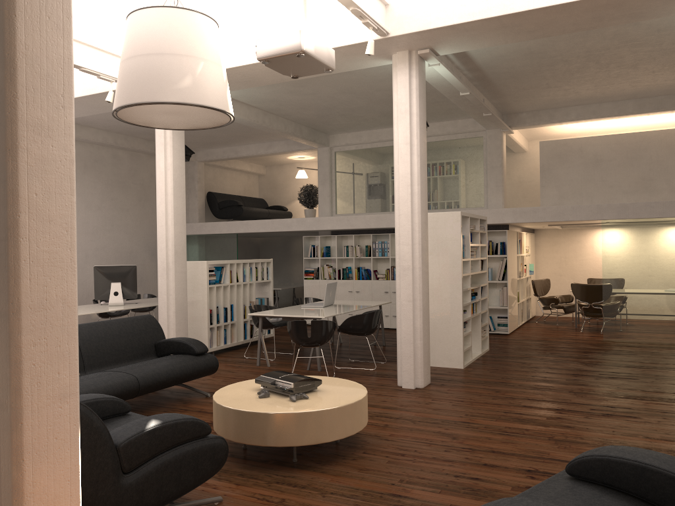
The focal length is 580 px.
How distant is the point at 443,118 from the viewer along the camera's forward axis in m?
14.6

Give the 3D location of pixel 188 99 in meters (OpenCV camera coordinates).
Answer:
(-1.60, -1.65, 6.25)

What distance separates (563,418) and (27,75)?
6.54m

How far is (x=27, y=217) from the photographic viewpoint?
3.01m

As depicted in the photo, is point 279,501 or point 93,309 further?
point 93,309

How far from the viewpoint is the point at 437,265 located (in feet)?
33.5

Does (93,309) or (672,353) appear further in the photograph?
(93,309)

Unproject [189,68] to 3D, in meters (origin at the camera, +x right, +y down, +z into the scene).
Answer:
(-1.60, -2.00, 6.31)

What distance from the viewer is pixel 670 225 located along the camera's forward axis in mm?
12275

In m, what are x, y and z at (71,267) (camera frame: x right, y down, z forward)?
(-1.48, 0.08, 3.25)

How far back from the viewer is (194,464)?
4471 mm

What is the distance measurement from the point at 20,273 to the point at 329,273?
13044 mm

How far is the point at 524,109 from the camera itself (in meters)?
13.8

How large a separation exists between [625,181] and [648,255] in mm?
2064

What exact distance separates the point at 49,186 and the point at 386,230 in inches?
508

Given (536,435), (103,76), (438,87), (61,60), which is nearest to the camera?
(61,60)

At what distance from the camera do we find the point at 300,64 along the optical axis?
6051 millimetres

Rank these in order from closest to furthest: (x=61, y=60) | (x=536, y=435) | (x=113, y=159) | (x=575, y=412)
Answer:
(x=61, y=60) < (x=536, y=435) < (x=575, y=412) < (x=113, y=159)

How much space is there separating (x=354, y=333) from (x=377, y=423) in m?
3.35

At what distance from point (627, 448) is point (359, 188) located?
13.0 m

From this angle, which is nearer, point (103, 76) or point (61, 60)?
point (61, 60)

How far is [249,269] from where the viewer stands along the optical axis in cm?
1283

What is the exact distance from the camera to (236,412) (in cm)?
553
